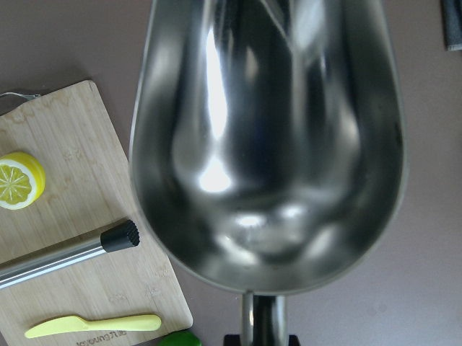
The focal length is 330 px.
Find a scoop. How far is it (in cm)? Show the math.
Location: (267, 147)
Opposite edges: (131, 173), (405, 173)
Apparent span = 405 − 131 = 274 px
Real span ≈ 15.8 cm
Distance from the camera = focal length × real span / apparent span = 330 × 15.8 / 274 = 19.0 cm
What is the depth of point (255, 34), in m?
0.191
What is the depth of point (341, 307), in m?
0.446
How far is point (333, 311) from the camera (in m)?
0.448
